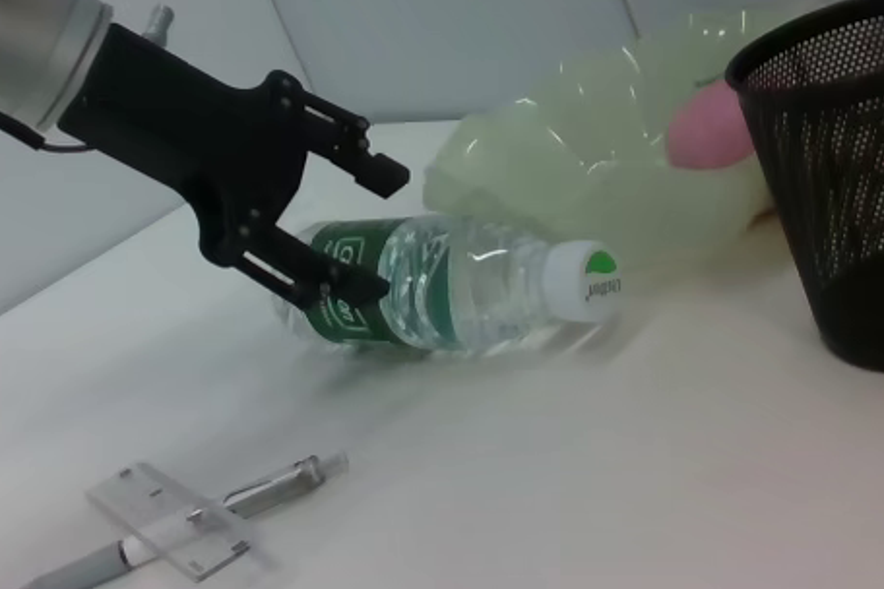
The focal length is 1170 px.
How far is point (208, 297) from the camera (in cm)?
73.5
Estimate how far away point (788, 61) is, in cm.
42.1
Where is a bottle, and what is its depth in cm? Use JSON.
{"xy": [477, 287], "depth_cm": 46.8}
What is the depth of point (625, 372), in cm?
45.6
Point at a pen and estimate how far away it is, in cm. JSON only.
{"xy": [301, 477], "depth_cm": 47.2}
